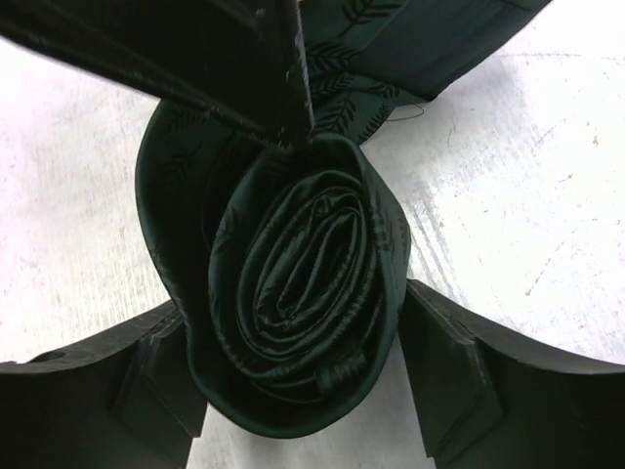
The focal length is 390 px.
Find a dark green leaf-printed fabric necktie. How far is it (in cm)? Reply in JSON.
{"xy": [278, 248], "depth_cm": 11.6}
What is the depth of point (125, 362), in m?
0.073
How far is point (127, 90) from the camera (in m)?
0.215
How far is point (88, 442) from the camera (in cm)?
6.3
